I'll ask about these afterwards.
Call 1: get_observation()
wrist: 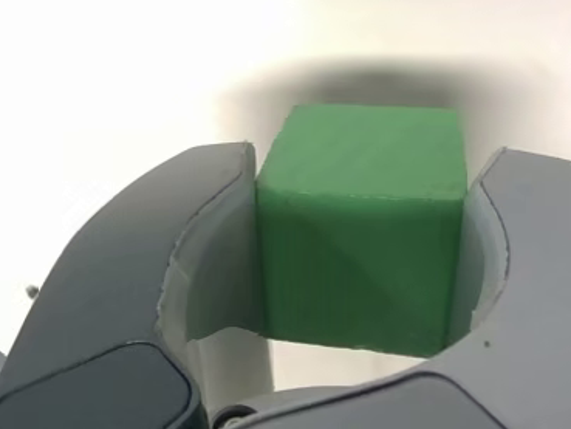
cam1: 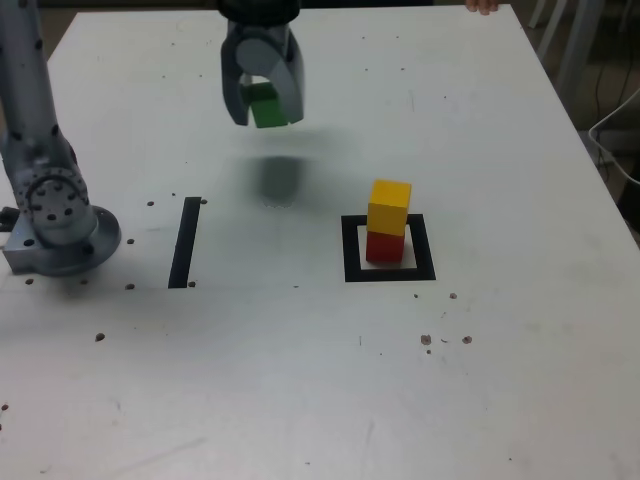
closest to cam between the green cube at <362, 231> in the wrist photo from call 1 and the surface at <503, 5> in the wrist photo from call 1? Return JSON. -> {"estimate": "green cube at <362, 231> in the wrist photo from call 1"}
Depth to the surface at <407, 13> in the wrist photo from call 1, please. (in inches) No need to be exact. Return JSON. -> {"estimate_in": 8}
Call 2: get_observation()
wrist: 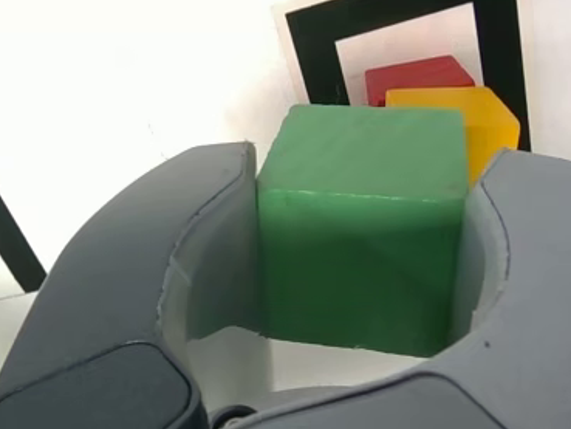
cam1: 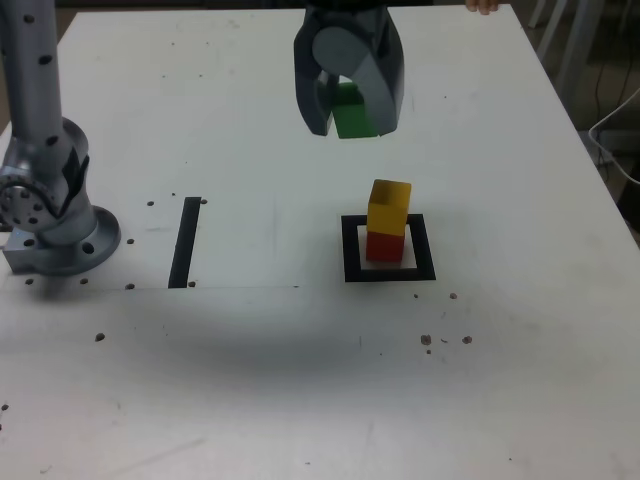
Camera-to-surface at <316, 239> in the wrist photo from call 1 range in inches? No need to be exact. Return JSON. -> {"estimate_in": 4}
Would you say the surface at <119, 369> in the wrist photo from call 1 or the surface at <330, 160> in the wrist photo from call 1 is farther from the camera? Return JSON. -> {"estimate": "surface at <330, 160> in the wrist photo from call 1"}
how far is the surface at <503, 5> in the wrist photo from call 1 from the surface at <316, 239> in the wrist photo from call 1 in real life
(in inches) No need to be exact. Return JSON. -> {"estimate_in": 5}
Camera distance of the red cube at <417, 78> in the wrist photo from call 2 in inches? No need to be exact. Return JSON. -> {"estimate_in": 10}
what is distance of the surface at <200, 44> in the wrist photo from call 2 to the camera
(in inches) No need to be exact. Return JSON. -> {"estimate_in": 11}
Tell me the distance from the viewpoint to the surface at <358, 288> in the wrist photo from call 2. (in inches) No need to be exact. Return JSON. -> {"estimate_in": 5}
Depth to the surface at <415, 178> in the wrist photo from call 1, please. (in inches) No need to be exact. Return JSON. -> {"estimate_in": 4}
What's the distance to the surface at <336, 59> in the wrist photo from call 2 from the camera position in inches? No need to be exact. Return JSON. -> {"estimate_in": 11}
